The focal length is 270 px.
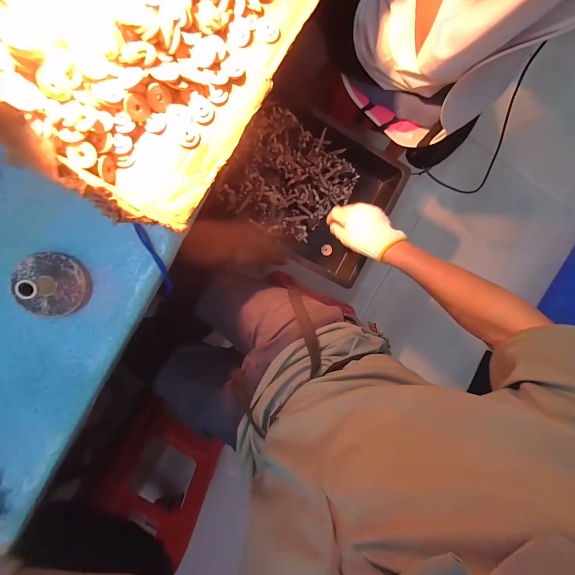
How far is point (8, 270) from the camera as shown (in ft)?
1.104

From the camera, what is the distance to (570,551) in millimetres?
138

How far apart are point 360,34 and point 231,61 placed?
1.101ft

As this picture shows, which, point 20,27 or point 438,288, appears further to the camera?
point 438,288

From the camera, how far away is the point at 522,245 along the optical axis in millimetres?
1143

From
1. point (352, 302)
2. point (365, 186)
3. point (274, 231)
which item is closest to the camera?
point (274, 231)

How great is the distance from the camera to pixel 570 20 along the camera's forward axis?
1.013ft

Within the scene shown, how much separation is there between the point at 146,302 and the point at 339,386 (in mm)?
286

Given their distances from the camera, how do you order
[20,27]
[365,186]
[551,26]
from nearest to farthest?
1. [20,27]
2. [551,26]
3. [365,186]

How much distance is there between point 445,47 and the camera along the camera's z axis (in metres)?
0.341

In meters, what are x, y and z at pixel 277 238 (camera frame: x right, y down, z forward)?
(-0.022, -0.115, 0.623)

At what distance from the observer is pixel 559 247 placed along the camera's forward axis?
1.155 meters

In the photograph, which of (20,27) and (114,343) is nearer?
(20,27)

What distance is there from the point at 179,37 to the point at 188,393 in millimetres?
616

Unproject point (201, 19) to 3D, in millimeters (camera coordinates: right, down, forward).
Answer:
(-97, -304, 299)

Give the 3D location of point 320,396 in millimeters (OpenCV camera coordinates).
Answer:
(45, 145, 367)

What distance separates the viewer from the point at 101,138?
0.302 meters

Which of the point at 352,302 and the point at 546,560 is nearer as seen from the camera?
the point at 546,560

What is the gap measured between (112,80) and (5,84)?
8.8 centimetres

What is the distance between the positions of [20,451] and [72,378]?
0.115 metres

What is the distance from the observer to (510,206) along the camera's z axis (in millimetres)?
1103

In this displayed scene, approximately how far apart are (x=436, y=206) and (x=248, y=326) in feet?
3.332

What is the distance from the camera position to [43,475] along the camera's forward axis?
0.371 m
